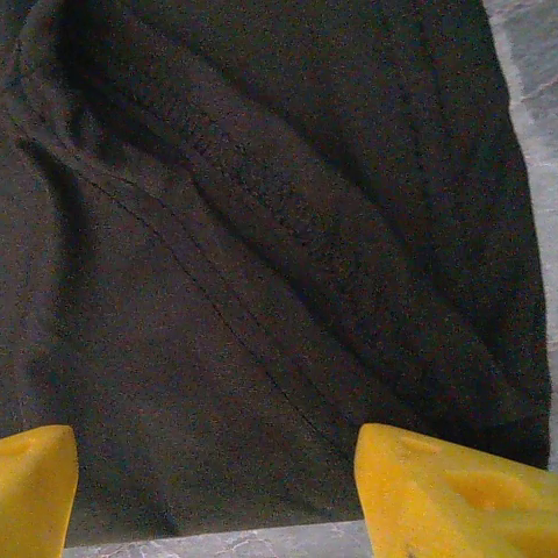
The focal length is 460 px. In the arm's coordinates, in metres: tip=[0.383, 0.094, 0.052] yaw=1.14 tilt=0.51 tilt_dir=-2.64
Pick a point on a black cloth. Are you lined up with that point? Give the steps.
Black cloth: at (187, 233)
Going straight down, the gripper lands at: (258, 395)
Gap right in the picture ~ -0.020 m
Gap up in the picture ~ 0.041 m
Picture right, in the arm's axes = (cos(yaw), sin(yaw)) = (cos(1.14), sin(1.14)) = (0.418, 0.909)
Picture up, in the arm's axes = (-sin(yaw), cos(yaw)) = (-0.909, 0.418)
Move = gap right * picture right + gap up * picture up = -0.020 * (0.418, 0.909) + 0.041 * (-0.909, 0.418) = (-0.046, -0.001) m
Target = tip + move = (0.383, 0.094) + (-0.046, -0.001) = (0.337, 0.093) m
Length of the move = sqrt((-0.046)**2 + (-0.001)**2) = 0.046 m
Lined up (within 0.02 m)? 0.046 >= 0.02, so no
